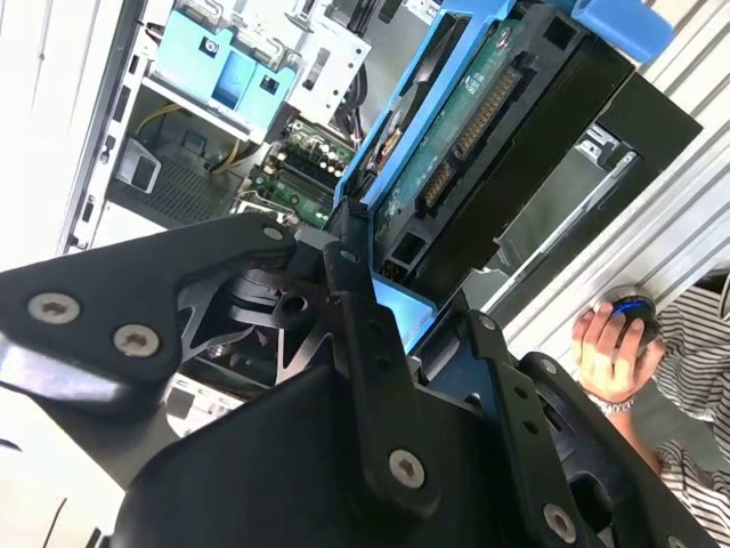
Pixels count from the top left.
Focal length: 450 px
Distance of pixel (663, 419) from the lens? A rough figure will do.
~1.97 m.
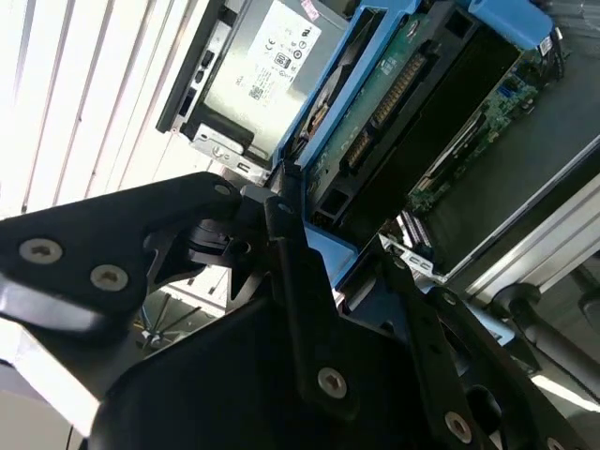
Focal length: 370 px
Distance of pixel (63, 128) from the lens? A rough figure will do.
~0.50 m.
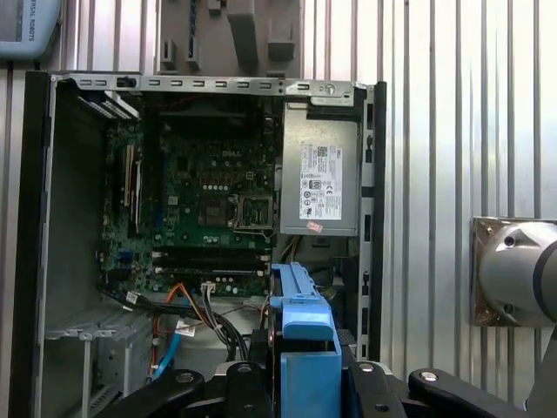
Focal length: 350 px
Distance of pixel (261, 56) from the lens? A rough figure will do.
~0.51 m.
